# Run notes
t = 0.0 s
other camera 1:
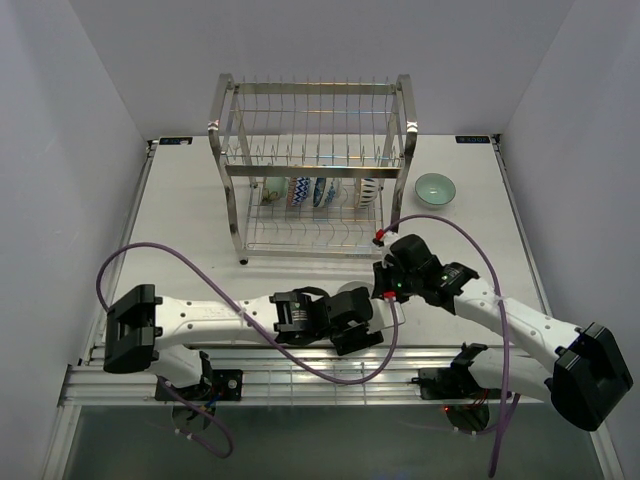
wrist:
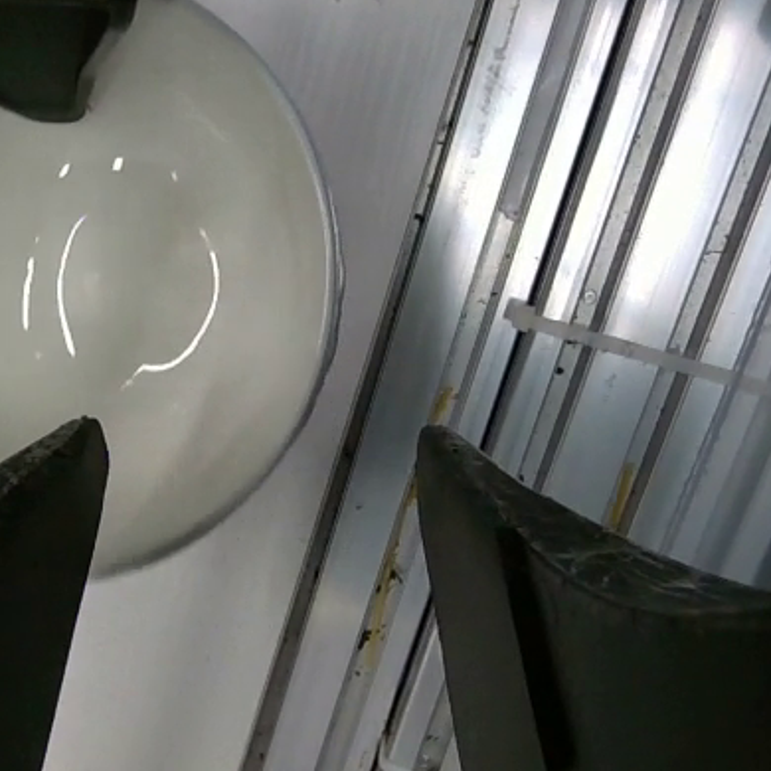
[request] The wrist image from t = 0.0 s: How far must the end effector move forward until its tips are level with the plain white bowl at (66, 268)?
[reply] ~6.1 cm
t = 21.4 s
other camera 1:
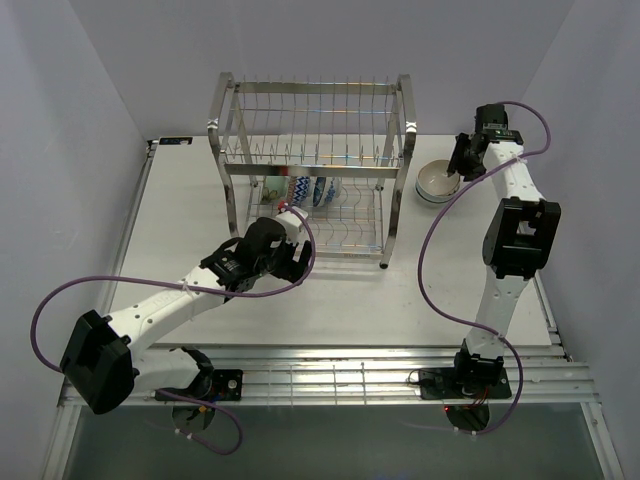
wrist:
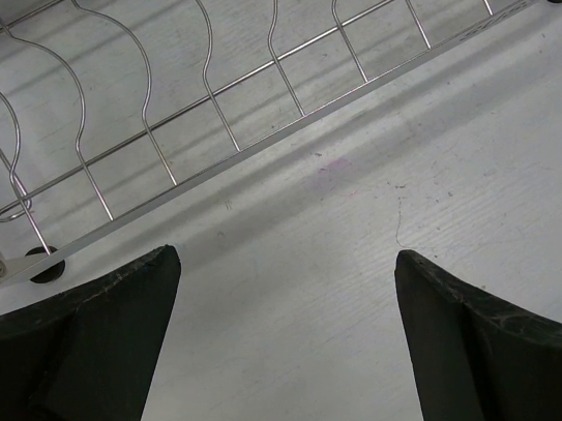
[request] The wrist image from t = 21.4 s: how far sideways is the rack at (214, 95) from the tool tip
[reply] 4.9 cm to the left
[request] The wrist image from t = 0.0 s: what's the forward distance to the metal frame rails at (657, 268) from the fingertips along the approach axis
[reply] ~8.6 cm
